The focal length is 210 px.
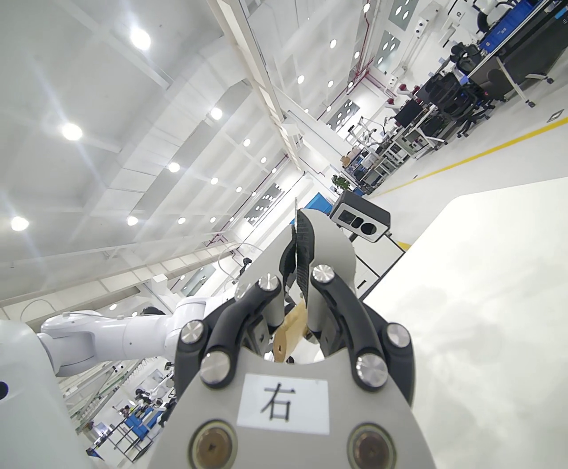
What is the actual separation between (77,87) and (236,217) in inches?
190.26

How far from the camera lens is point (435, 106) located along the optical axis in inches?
152.84

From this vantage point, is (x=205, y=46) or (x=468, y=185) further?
(x=205, y=46)

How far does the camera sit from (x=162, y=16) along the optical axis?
223.1 cm

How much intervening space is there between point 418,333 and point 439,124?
511.6cm

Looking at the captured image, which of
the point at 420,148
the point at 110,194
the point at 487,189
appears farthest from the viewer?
the point at 420,148

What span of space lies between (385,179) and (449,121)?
2.151m

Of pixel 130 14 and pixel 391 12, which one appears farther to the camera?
pixel 391 12

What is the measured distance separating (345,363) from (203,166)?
4.931 m

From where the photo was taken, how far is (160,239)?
16.694 ft

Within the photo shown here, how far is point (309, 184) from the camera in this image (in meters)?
6.378

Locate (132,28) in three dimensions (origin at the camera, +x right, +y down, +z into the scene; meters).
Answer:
(-1.685, -2.113, 2.113)

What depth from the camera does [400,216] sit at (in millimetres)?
3307

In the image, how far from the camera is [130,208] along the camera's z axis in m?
3.691

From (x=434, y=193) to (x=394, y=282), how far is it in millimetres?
2896

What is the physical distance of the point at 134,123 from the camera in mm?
2912

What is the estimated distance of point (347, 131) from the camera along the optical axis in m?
6.056

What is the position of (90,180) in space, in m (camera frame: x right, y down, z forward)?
(-2.917, -0.615, 3.001)

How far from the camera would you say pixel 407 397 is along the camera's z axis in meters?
0.055

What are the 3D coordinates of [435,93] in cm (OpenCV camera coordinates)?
(265.5, -226.9, 359.9)

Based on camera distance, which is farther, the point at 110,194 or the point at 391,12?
the point at 391,12

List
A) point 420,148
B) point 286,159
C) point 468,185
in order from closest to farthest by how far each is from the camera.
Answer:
point 468,185 < point 420,148 < point 286,159

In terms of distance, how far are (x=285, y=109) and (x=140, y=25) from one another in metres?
2.993
